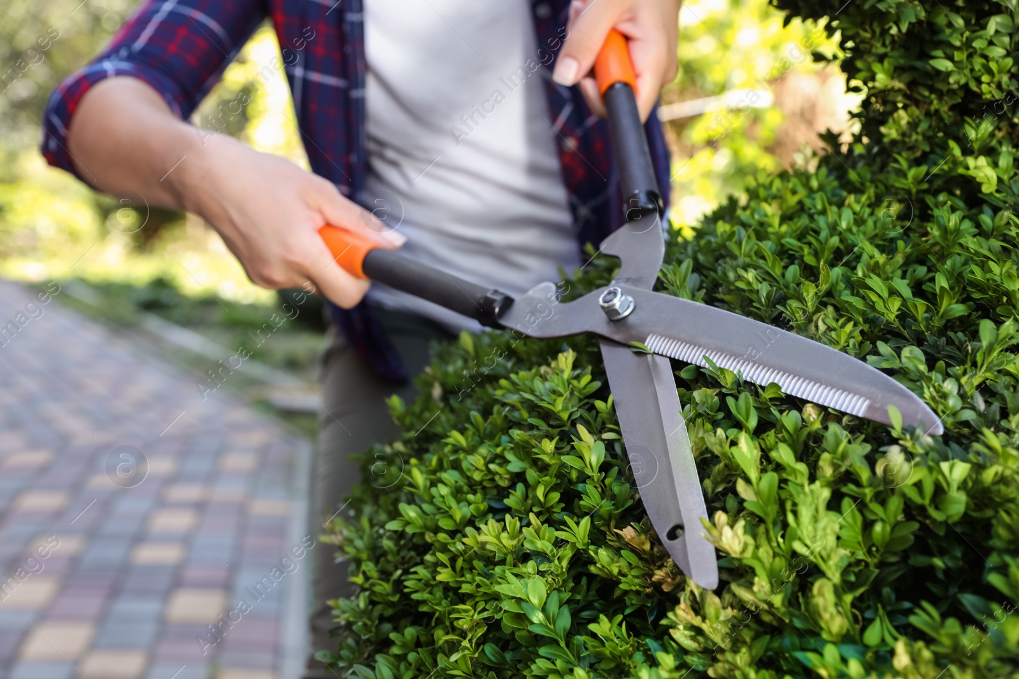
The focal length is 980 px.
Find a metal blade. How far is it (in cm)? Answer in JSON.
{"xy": [726, 349], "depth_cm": 58.4}
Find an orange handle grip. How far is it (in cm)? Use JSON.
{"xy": [614, 63], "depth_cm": 77.8}
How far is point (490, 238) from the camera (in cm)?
96.6
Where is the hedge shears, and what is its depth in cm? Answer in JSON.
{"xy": [651, 331], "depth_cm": 62.1}
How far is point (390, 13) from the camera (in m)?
0.95
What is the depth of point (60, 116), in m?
0.88
